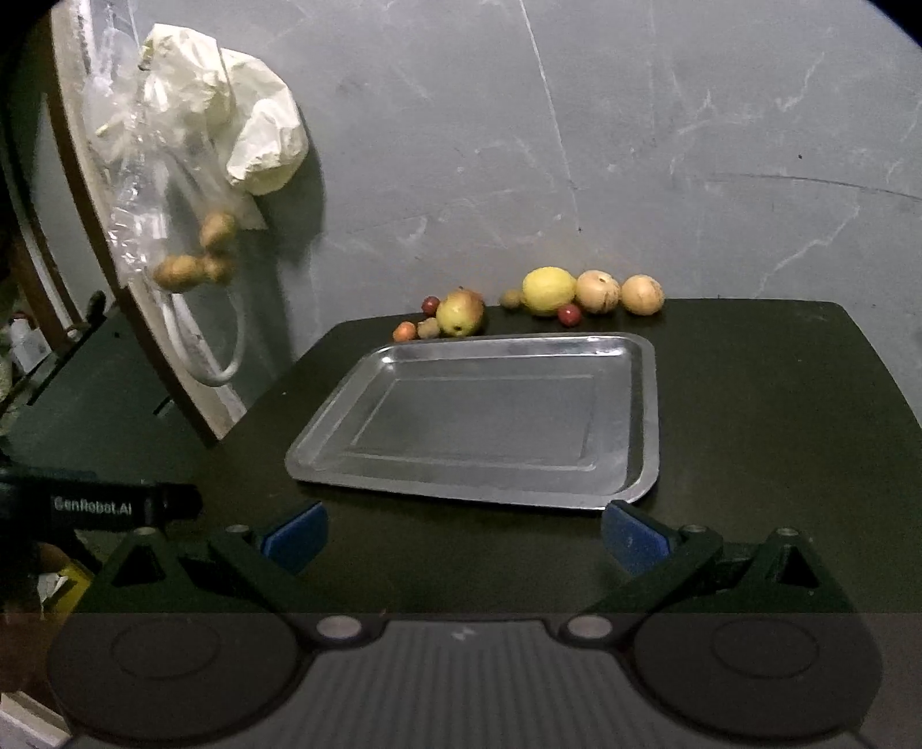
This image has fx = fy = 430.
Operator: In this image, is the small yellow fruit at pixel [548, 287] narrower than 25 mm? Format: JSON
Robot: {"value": false}
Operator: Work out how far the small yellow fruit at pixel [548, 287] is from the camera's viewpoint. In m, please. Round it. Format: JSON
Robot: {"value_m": 0.43}
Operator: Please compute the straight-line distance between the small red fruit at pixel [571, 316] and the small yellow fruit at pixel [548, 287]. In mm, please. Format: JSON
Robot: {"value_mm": 38}
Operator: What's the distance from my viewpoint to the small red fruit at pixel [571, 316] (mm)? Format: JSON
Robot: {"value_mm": 419}
